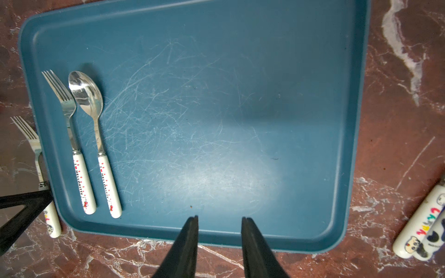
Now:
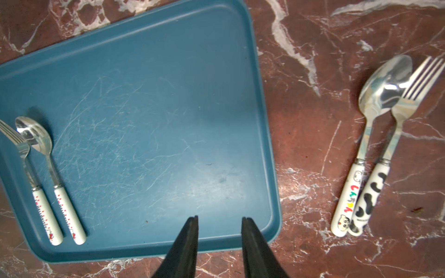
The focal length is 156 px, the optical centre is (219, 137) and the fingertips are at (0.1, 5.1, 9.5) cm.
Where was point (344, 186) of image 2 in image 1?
[419, 207]
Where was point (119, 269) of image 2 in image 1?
[149, 249]
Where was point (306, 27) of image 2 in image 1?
[424, 25]
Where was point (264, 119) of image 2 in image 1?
[354, 121]
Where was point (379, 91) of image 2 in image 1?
out of view
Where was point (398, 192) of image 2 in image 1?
out of view
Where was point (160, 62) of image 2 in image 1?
[244, 37]
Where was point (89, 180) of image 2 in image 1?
[136, 153]
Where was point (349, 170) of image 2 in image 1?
[429, 191]
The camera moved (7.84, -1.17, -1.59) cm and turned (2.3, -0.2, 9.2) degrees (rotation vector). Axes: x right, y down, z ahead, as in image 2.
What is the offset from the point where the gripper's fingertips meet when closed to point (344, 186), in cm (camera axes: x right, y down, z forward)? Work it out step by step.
Same point in image 1: (419, 207)
Lens distortion: small
With the camera's turn undone = (419, 207) rotated by (-2.3, 0.2, -9.2) degrees = (433, 181)
Shift in x = 433 - 344 = 89 px
Pixels from centre = 433 - 219 = 214 px
Depth = (focal length × move right - pixels from centre × move ahead) / shift = (156 × 7.84 - 214 × (-1.59)) / 89 = (1223.04 - (-340.26)) / 89 = 1563.3 / 89 = 17.6 cm
Right of the camera ≈ 14.2 cm
Down from the camera ≈ 5.2 cm
Offset = (right, down, depth) - fingertips = (14.2, 5.2, 17.6) - (0.1, 5.1, 9.5) = (14.1, 0.1, 8.1) cm
Between the fingers? no
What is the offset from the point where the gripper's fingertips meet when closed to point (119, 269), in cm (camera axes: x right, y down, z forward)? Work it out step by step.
Same point in image 1: (149, 249)
Lens distortion: small
With the camera's turn undone = (149, 249) rotated by (-2.3, 0.2, -9.2) degrees = (167, 269)
Shift in x = 167 - 119 = 48 px
Pixels from centre = 167 - 219 = -52 px
Depth = (focal length × move right - pixels from centre × move ahead) / shift = (156 × 7.84 - (-52) × (-1.59)) / 48 = (1223.04 - 82.68) / 48 = 1140.36 / 48 = 23.8 cm
Right of the camera ≈ -15.1 cm
Down from the camera ≈ 18.9 cm
Offset = (right, down, depth) - fingertips = (-15.1, 18.9, 23.8) - (0.1, 5.1, 9.5) = (-15.2, 13.8, 14.3) cm
Between the fingers? no
